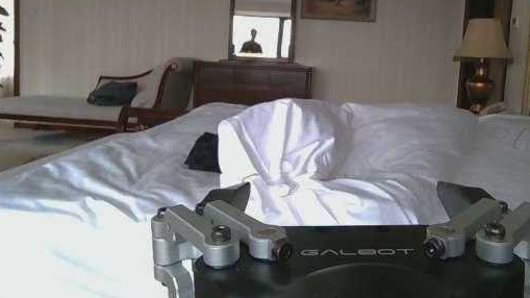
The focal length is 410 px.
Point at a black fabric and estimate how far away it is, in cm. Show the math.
Position in the image: (114, 93)
Opposite edges: (91, 93), (135, 93)
Apparent size = 135 - 91 = 44 px
True size ≈ 42.9 cm
Distance = focal length · true size / apparent size = 410 · 42.9 / 44 = 399.8 cm
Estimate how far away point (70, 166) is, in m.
1.078
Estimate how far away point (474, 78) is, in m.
3.139
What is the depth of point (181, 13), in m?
4.465
